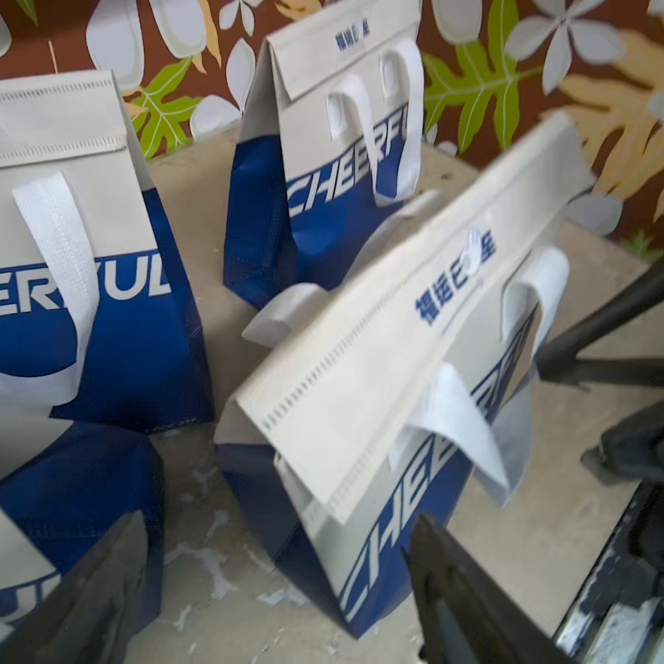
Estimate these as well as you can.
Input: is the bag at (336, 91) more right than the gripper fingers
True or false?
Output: true
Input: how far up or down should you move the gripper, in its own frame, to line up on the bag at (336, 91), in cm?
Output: 10.8 centimetres up
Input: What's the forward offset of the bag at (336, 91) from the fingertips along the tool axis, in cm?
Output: approx. 24.5 centimetres
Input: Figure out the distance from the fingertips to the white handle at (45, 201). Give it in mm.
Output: approx. 188 millimetres
